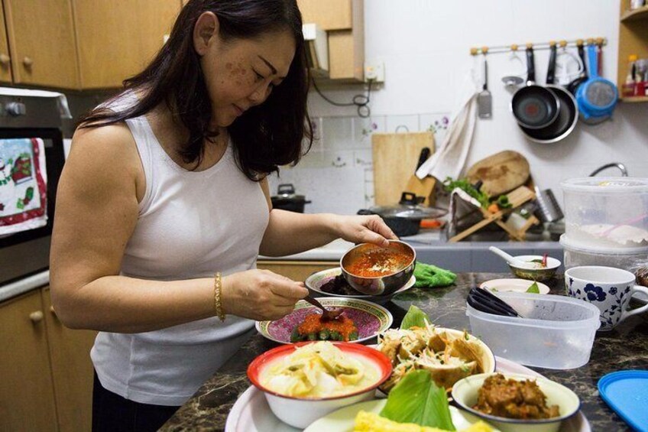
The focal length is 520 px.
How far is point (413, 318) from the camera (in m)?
0.976
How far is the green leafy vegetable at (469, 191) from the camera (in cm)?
239.8
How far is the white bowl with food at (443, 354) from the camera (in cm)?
81.2
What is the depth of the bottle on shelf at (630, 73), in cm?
232.2
